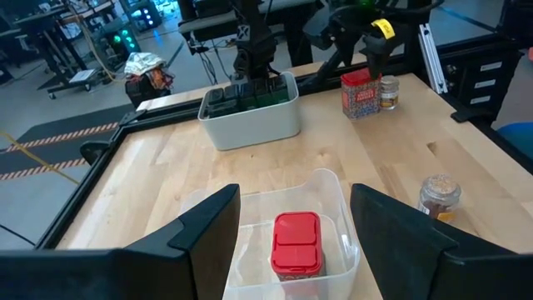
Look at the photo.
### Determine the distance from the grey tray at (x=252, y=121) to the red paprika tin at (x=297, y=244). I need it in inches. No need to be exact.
11 inches

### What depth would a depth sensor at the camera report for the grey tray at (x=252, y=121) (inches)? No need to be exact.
20 inches

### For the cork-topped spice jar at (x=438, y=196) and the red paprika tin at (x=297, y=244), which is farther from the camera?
The cork-topped spice jar

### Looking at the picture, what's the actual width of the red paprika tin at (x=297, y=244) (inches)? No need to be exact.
2 inches

